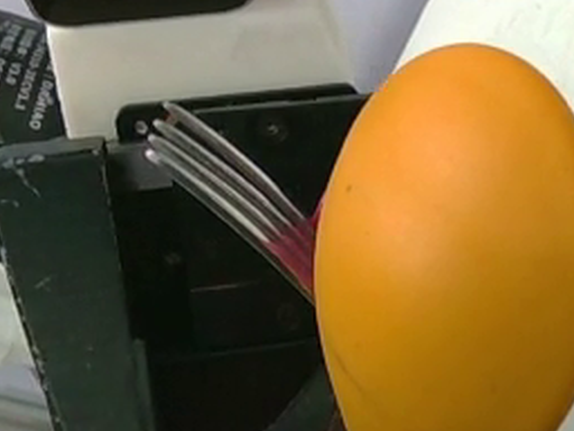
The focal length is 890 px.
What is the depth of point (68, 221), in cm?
15.4
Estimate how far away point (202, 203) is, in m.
0.162
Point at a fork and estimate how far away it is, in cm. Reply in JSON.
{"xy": [198, 158], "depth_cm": 16.0}
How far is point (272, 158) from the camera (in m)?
0.170
